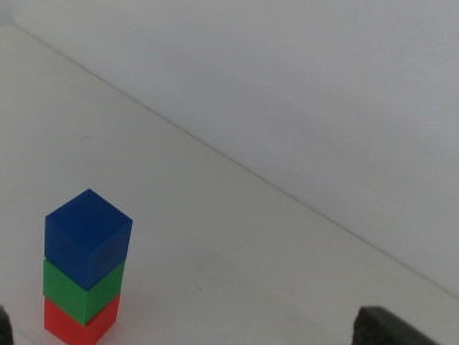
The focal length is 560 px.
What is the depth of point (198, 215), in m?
0.668
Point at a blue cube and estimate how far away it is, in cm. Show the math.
Location: (88, 226)
Opposite edges: (56, 210), (119, 264)
Span in pixels = sqrt((119 - 56)^2 + (264 - 210)^2) = 83 px
Actual span: about 7.0 cm
Distance from the camera = focal length * actual span / span in pixels = 560 * 7.0 / 83 = 47.2 cm
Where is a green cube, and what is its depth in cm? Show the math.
Location: (79, 301)
Opposite edges: (43, 292), (118, 293)
Span in pixels = sqrt((118 - 43)^2 + (293 - 292)^2) = 75 px
Actual span: about 6.6 cm
Distance from the camera = focal length * actual span / span in pixels = 560 * 6.6 / 75 = 49.3 cm
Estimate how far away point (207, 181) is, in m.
0.712
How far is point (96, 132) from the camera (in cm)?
74.3
